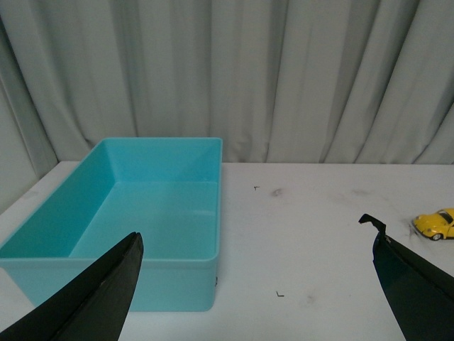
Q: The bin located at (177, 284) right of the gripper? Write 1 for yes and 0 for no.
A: 0
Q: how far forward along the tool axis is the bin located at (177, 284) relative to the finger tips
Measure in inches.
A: roughly 5.4 in
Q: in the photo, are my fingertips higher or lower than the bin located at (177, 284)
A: higher
